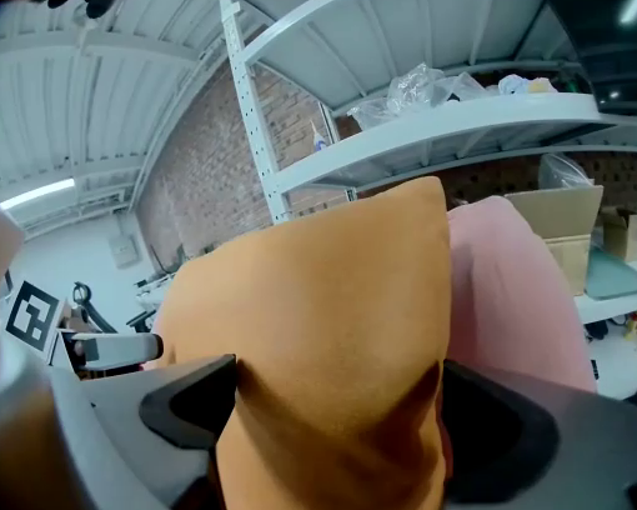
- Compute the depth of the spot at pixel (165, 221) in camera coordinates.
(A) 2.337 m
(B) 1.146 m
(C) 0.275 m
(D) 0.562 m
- A
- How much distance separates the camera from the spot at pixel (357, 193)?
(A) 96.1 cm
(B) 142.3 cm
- A
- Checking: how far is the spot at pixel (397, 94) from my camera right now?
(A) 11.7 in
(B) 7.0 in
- A
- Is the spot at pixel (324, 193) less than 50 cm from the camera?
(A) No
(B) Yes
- A
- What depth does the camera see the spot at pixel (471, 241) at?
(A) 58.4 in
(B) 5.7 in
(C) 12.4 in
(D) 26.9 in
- B
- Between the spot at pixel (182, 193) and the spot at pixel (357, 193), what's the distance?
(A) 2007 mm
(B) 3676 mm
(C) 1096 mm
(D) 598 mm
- A
